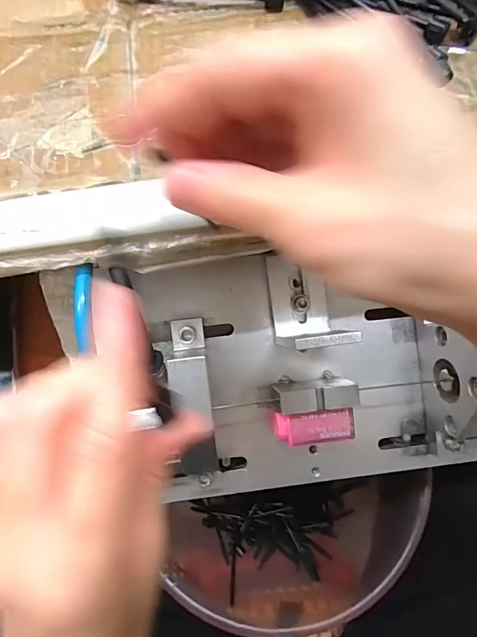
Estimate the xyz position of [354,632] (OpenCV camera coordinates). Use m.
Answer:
(0.119, 0.322, 0.423)

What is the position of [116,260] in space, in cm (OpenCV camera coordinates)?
(-6.0, -2.8, 19.5)

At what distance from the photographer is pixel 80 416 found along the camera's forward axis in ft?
0.36

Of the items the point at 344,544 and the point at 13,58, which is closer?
the point at 13,58

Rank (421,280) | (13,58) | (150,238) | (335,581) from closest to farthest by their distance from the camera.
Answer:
(421,280), (150,238), (13,58), (335,581)

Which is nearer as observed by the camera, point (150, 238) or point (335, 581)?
point (150, 238)

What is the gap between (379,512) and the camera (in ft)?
1.68

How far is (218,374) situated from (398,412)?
0.419 feet

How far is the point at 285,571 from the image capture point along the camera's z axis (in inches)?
19.24

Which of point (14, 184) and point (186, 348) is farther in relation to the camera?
point (186, 348)

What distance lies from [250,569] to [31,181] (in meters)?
0.48

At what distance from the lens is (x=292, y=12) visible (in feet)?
0.77

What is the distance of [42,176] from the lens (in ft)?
0.66

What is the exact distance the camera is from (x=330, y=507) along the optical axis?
53.6cm

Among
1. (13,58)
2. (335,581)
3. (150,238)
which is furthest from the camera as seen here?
(335,581)

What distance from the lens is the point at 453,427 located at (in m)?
0.25

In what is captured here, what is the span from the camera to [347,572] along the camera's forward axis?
48.6cm

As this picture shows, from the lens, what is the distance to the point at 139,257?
19.5 centimetres

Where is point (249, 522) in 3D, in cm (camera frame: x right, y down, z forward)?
(1.4, 24.8, 49.8)

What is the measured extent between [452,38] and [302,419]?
0.792ft

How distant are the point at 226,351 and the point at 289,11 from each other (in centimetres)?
21.1

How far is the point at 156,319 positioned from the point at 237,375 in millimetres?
66

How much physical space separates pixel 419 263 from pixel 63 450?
0.340 feet
